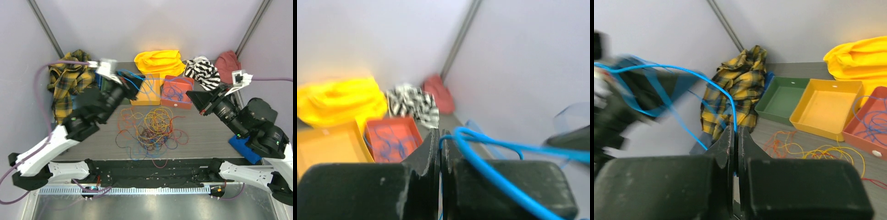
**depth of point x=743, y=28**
Somewhere near 927 millimetres.

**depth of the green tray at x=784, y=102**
Somewhere near 794 millimetres.

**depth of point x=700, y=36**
Somewhere near 884 millimetres.

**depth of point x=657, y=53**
Somewhere near 765 millimetres.

